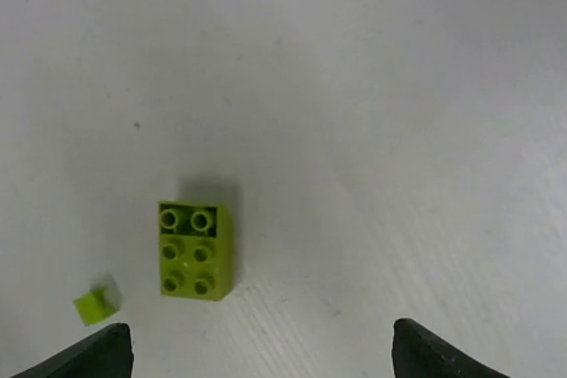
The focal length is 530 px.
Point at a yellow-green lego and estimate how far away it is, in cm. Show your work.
Pixel: (195, 232)
Opposite edges: (160, 250), (232, 250)
Size in pixels = 232 - 160 = 72 px
True size ≈ 3.6 cm
Depth = focal length × true size / size in pixels = 530 × 3.6 / 72 = 26.5 cm
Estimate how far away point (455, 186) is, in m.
0.240
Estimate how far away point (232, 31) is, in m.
0.249
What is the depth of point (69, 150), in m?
0.284
